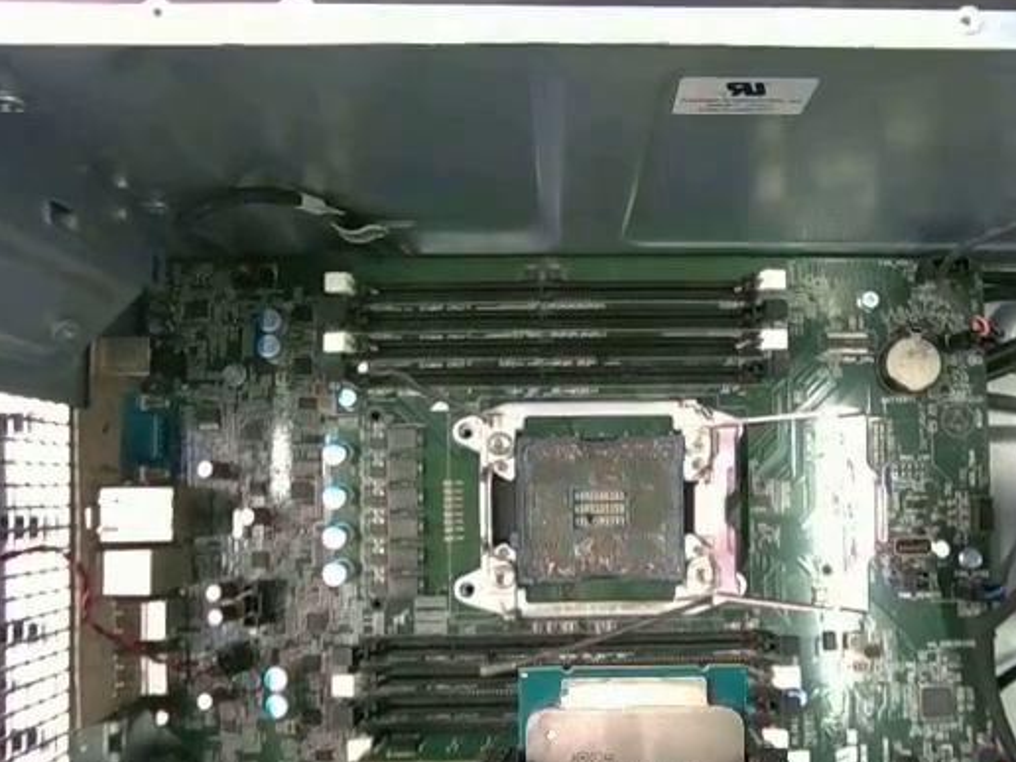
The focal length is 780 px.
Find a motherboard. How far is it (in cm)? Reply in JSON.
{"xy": [479, 469], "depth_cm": 27.8}
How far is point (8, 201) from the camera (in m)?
0.172
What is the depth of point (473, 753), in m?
0.274
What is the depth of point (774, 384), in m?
0.283
